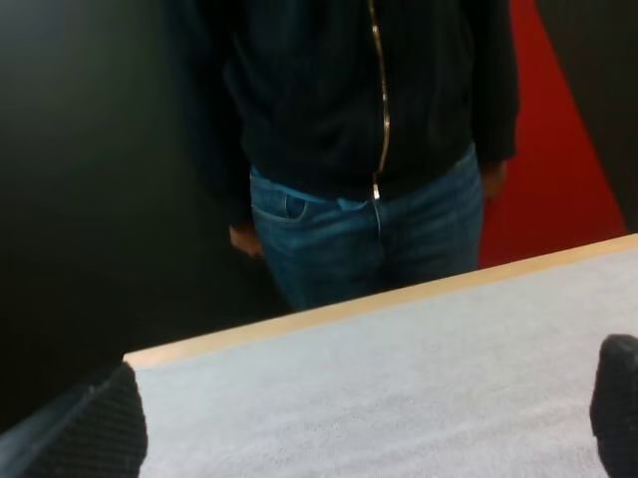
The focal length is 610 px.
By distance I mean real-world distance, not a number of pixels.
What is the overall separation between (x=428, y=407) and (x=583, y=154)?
27.87 inches

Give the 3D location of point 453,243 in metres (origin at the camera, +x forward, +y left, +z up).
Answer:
(0.928, -0.186, 0.010)

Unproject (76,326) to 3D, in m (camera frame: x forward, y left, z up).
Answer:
(1.223, 0.510, -0.153)

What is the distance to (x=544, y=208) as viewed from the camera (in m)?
1.18

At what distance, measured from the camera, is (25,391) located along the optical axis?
50.09 inches

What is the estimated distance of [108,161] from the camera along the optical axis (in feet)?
3.57

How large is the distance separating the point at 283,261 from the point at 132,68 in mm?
423

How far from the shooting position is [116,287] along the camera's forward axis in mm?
1199

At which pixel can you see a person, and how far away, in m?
[369,149], 0.810 m

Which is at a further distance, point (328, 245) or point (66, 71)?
point (66, 71)

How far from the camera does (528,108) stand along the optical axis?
1078mm

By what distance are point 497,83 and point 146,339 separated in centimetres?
84.2

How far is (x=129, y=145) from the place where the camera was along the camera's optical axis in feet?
3.54

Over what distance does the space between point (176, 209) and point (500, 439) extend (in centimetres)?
76.3

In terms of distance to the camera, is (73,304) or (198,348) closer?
(198,348)

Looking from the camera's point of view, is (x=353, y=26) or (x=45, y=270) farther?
(x=45, y=270)

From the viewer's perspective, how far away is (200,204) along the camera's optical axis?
1147 millimetres

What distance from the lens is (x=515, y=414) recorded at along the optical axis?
0.61 meters
